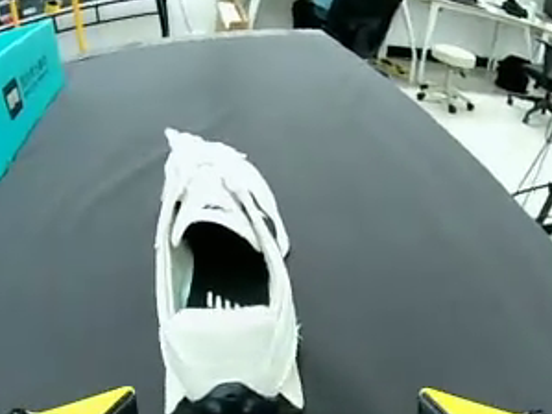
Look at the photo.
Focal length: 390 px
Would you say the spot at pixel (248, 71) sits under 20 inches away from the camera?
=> no
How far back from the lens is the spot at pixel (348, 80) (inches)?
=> The spot at pixel (348, 80) sits about 28.7 inches away.
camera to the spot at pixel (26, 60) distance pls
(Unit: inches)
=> It's about 21.6 inches away.
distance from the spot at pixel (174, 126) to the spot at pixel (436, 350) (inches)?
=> That's roughly 17.9 inches.
